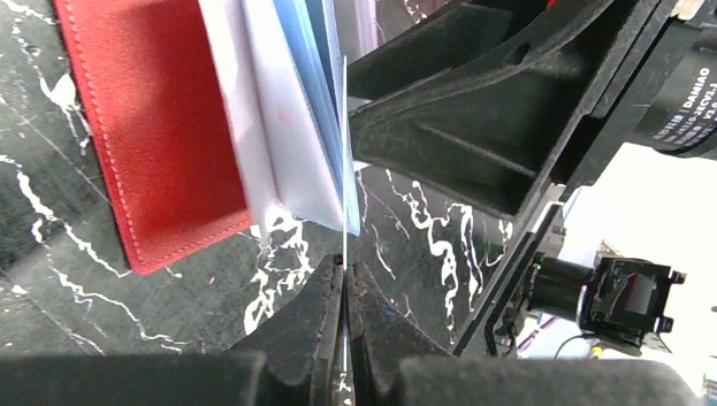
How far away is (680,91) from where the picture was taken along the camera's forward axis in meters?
0.167

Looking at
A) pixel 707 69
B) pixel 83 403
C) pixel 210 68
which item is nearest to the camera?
pixel 83 403

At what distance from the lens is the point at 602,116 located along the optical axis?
0.162 meters

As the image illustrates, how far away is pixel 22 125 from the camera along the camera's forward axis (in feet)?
0.498

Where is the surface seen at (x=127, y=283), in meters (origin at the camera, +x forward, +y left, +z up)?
(0.188, 0.089, -0.031)

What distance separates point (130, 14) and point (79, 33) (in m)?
0.020

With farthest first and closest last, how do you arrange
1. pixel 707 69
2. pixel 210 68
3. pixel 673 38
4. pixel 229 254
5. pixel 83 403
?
pixel 229 254 → pixel 210 68 → pixel 707 69 → pixel 673 38 → pixel 83 403

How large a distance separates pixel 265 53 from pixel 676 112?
0.140 meters

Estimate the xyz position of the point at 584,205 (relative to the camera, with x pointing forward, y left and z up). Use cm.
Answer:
(70.1, -31.7, -0.3)

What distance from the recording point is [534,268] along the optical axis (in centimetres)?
54.1

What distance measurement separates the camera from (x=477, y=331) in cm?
48.2

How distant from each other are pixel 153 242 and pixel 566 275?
453mm

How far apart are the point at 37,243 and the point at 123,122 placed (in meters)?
0.049

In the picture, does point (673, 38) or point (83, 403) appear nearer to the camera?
point (83, 403)

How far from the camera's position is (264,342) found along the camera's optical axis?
82 mm

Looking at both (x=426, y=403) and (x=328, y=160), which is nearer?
(x=426, y=403)

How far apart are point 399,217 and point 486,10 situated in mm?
162

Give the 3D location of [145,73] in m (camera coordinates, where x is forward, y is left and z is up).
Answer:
(0.176, 0.076, 0.046)

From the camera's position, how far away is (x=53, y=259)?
0.166 m

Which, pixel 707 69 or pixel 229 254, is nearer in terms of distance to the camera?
pixel 707 69

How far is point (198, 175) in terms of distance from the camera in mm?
200

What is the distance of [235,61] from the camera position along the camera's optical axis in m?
0.160

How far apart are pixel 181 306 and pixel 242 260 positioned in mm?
35
